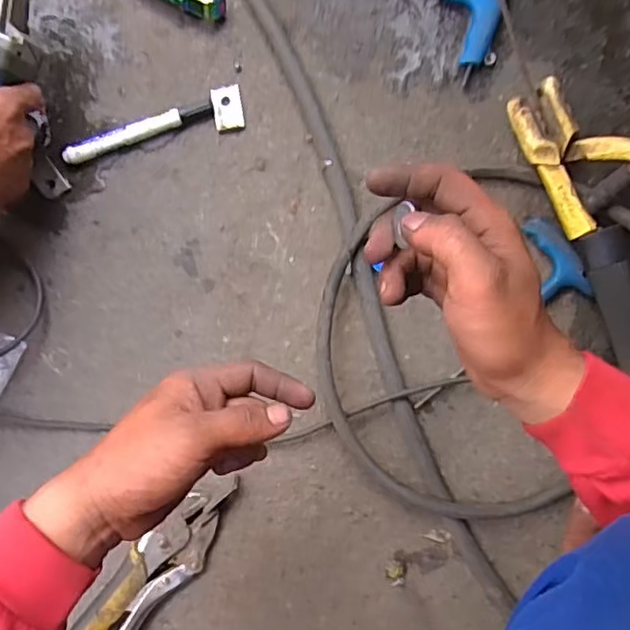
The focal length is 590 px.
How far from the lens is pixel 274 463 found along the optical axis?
1.775 ft

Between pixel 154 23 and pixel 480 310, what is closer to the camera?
pixel 480 310

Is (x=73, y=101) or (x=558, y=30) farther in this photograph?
(x=73, y=101)

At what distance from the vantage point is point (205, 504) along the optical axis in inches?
20.72

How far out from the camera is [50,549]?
283 millimetres

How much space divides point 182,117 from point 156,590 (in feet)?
1.40

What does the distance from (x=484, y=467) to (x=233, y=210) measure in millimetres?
324

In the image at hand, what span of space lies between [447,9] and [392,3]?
47 millimetres

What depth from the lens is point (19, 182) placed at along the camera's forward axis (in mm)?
494

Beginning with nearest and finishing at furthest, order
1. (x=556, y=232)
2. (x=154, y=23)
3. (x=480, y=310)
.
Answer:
(x=480, y=310), (x=556, y=232), (x=154, y=23)

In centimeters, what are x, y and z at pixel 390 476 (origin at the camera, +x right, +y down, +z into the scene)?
(6.7, 14.2, 51.0)

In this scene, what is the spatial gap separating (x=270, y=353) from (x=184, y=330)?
0.08m

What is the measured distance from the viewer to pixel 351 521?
534 millimetres

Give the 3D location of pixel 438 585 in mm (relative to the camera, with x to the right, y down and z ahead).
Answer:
(112, 246, 520)

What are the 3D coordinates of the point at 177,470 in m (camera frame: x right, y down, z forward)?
(-0.068, 0.077, 0.291)

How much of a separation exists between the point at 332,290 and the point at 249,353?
0.10m

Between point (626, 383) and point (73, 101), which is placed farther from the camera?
point (73, 101)

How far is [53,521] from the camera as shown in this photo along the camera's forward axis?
0.937 feet

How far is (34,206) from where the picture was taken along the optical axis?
55.5 centimetres

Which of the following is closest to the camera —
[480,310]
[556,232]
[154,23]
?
[480,310]

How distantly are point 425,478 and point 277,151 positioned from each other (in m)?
0.32

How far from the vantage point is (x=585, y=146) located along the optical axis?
0.46 metres

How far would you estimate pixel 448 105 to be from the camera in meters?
0.52
